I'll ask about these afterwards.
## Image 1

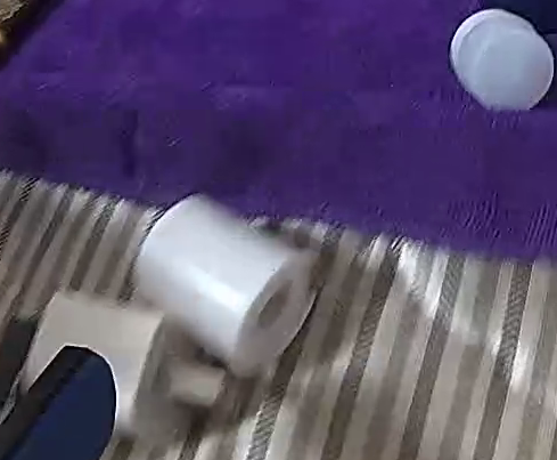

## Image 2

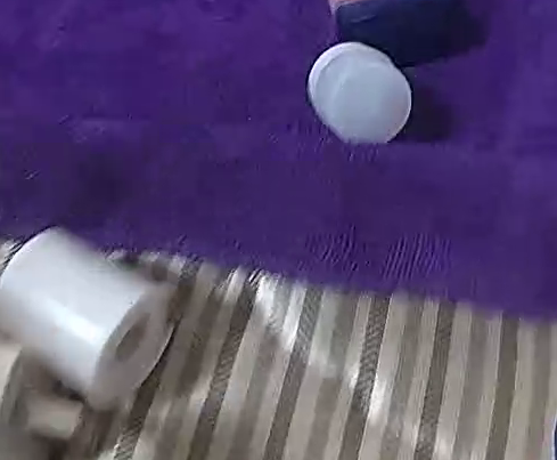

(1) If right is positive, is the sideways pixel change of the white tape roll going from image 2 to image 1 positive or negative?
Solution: positive
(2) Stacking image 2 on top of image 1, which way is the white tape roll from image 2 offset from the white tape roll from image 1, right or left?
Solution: left
